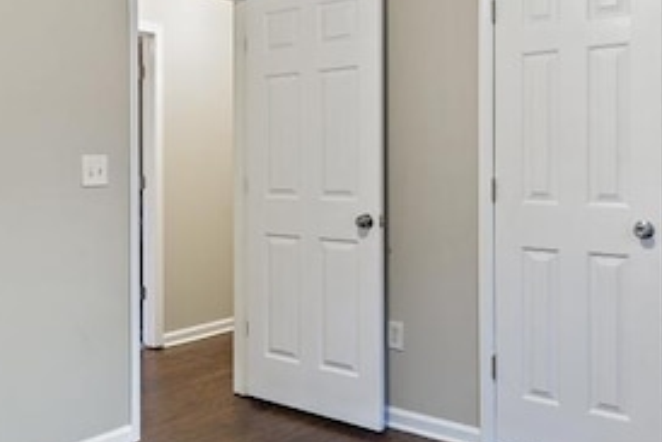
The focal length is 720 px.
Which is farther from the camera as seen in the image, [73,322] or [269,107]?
[269,107]

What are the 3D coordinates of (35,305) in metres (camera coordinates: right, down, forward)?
(-1.13, 0.32, 2.67)

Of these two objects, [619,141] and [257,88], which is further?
[257,88]

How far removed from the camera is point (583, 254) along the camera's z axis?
2.97 m

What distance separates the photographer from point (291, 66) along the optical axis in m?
3.46

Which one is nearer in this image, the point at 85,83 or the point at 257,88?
the point at 85,83

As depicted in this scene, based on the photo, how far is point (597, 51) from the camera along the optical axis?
2.85 metres

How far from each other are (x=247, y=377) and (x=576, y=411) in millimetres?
1557

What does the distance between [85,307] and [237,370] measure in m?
1.16

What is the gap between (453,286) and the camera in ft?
10.8

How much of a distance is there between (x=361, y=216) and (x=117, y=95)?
1.21 meters

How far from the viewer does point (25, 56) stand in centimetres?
254

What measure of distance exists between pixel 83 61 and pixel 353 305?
1.61m

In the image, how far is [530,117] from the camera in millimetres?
3016

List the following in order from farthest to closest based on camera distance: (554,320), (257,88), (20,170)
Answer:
(257,88), (554,320), (20,170)

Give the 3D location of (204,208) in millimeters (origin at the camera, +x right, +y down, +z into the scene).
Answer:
(-869, -90, 4826)

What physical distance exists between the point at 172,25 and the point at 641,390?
3.26 meters

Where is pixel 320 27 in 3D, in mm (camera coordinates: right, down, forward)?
(-60, -920, 3372)

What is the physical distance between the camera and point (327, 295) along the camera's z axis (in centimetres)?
347

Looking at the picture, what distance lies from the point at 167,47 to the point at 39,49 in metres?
1.97

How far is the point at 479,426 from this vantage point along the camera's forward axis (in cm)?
324

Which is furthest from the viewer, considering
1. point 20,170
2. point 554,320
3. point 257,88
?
point 257,88

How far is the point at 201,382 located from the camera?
398cm
